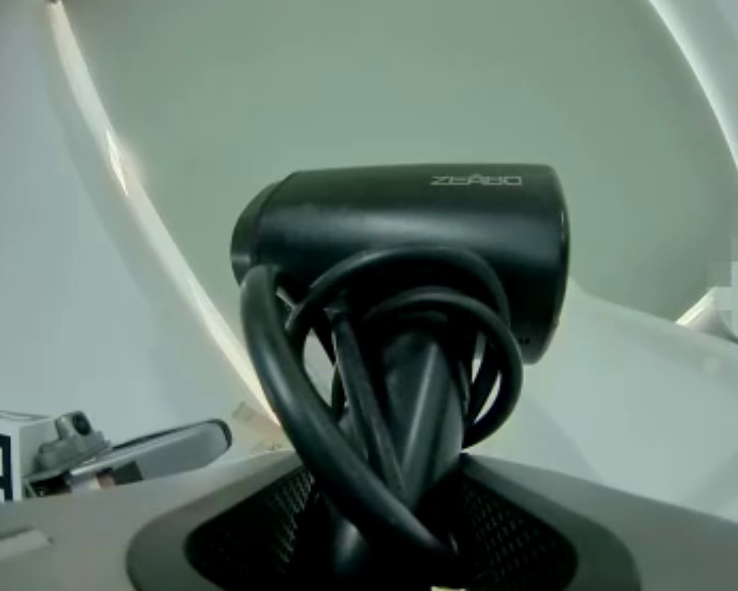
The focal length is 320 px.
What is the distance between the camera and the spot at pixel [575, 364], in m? 0.425 metres
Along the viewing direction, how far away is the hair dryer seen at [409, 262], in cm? 10.5 centimetres
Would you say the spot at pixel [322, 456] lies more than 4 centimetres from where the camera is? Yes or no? Yes
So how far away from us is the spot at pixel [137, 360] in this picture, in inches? 27.0 inches
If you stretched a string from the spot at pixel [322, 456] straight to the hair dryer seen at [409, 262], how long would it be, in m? 0.064 metres
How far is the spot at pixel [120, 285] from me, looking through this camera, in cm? 65.5 centimetres
